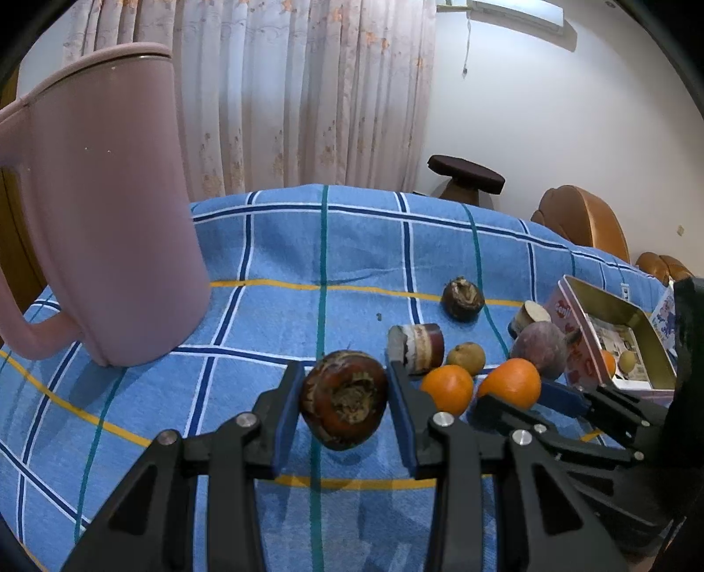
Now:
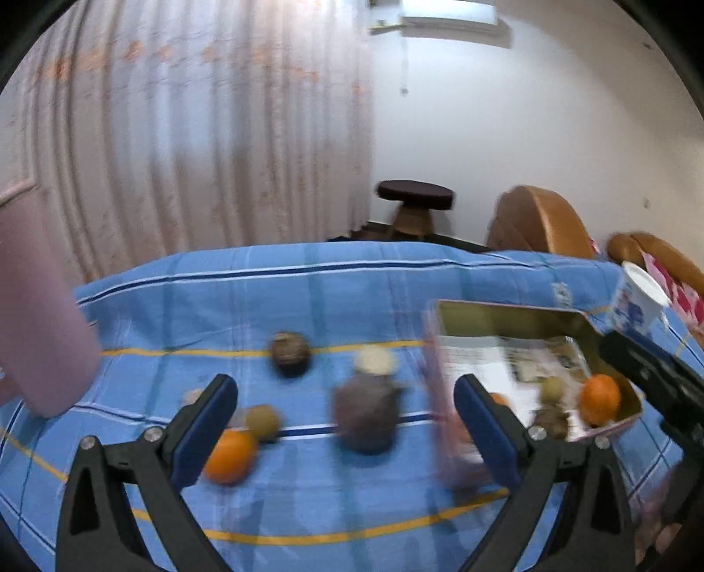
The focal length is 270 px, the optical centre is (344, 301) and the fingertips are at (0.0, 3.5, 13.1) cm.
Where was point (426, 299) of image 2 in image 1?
[550, 273]
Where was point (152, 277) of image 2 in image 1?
[294, 202]
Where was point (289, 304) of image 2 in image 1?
[457, 254]
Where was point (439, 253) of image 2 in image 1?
[554, 237]
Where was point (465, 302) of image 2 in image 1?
[584, 283]
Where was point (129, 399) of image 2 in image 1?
[284, 340]
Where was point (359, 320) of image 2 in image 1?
[507, 280]
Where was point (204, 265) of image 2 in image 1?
[364, 201]
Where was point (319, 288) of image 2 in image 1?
[481, 246]
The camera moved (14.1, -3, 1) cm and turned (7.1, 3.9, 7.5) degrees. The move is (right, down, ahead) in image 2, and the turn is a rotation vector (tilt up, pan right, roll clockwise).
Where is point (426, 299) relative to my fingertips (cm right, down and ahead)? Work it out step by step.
Same point in image 1: (550, 273)
Lens distortion: too large to triangulate
Depth ≈ 26.1 cm
Right of the camera ≈ 8.3 cm
Down from the camera ≈ -0.2 cm
Offset = (right, down, depth) − fingertips = (8.3, -0.2, 26.1) − (0.0, 3.5, 13.1) = (8.3, -3.7, 13.0) cm
Would the fingertips close on that exact spot? no
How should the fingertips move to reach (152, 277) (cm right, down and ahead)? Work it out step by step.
Same point in image 1: (294, 202)
Lens distortion: too large to triangulate
Depth ≈ 24.5 cm
Right of the camera ≈ -21.5 cm
Down from the camera ≈ -2.7 cm
Offset = (right, down, depth) − fingertips = (-21.5, -2.7, 24.5) − (0.0, 3.5, 13.1) = (-21.5, -6.2, 11.4) cm
Would the fingertips close on that exact spot? no
